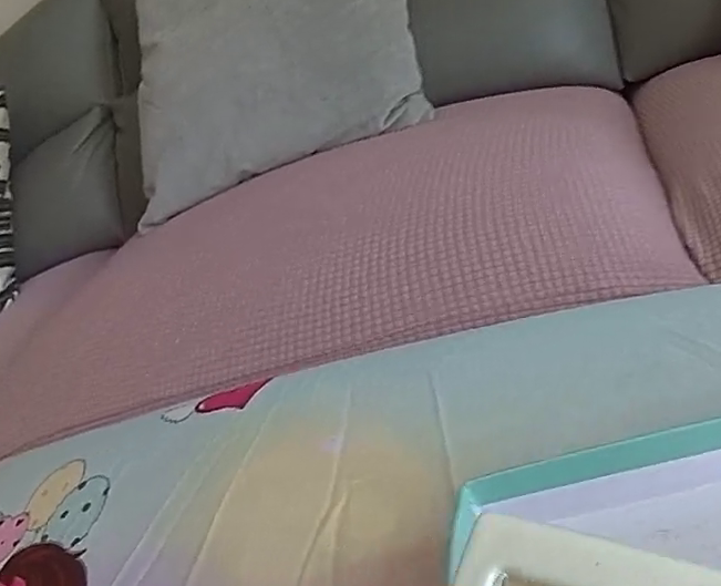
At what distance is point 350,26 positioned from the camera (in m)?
0.805

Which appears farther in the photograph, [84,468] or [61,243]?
[61,243]

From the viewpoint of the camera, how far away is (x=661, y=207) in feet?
1.635

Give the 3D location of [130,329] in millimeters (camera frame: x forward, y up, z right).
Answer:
(631, -22, -222)

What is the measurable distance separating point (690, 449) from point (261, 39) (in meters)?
0.761

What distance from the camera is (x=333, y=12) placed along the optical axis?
811mm

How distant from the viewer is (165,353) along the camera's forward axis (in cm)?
55.5

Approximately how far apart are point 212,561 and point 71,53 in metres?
1.101

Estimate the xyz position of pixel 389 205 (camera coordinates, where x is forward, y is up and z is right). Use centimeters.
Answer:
(59.5, 7.6, 2.2)

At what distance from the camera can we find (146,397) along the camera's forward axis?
0.520 meters

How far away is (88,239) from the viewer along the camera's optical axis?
3.687 feet

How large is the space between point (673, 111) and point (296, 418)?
0.532 metres

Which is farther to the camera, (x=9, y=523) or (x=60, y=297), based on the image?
(x=60, y=297)

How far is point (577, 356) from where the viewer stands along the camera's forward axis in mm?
321

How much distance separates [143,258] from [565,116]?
497 mm

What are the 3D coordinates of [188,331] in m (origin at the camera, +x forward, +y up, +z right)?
(0.565, -0.026, -0.145)

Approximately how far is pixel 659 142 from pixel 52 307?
0.816 metres

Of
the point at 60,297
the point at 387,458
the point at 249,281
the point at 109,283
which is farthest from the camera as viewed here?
the point at 60,297

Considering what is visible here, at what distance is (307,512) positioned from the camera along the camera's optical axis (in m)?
0.306

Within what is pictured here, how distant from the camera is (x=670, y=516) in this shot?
0.707 ft

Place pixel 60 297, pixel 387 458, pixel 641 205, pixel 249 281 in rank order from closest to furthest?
pixel 387 458 < pixel 641 205 < pixel 249 281 < pixel 60 297

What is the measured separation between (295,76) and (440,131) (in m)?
0.200
